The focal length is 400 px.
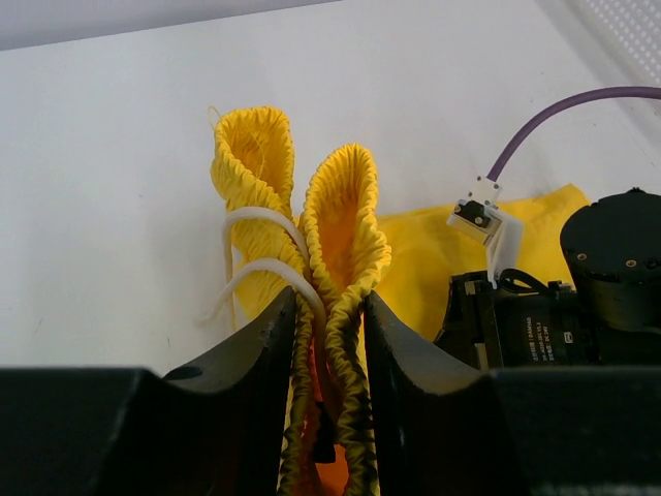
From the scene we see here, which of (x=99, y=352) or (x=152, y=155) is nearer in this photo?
(x=99, y=352)

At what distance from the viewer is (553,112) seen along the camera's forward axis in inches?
18.72

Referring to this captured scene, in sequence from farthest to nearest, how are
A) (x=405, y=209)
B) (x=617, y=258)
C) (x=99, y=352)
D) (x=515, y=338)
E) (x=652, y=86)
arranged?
(x=652, y=86) > (x=405, y=209) > (x=99, y=352) > (x=515, y=338) > (x=617, y=258)

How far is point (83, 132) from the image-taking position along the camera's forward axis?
1.403 ft

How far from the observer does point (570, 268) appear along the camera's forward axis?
23.5 cm

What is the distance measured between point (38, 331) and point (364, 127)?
376 millimetres

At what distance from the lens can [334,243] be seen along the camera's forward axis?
170 millimetres

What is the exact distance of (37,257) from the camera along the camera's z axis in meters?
0.374

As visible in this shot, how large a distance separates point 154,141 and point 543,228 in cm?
41.9

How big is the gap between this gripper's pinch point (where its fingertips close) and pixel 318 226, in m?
0.032

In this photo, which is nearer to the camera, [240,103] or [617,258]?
[617,258]

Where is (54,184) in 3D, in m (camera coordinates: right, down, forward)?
(-0.279, -0.065, 0.403)

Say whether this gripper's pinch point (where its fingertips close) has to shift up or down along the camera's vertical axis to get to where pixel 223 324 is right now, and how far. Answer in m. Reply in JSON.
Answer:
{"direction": "down", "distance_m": 0.052}

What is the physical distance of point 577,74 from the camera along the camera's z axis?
50.8 cm

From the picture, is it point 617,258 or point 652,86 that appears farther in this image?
point 652,86

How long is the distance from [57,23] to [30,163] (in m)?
0.187

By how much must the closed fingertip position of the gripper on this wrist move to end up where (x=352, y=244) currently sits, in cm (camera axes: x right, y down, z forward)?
(1.1, -1.9, 1.6)

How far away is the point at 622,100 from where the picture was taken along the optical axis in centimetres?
49.7

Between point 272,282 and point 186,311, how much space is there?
235 millimetres

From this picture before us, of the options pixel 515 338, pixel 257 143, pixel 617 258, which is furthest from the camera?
pixel 515 338

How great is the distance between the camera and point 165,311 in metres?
0.364

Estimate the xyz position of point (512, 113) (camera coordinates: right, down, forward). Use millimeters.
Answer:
(219, -162, 476)

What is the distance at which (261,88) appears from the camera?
464 millimetres

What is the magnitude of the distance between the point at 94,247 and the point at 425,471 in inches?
15.89

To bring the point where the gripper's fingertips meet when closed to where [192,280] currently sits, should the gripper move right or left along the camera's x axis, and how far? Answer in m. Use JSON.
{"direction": "left", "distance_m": 0.127}

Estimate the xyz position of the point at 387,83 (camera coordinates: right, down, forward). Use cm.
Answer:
(6.9, -19.8, 47.9)

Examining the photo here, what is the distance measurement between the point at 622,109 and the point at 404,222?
1.128 feet
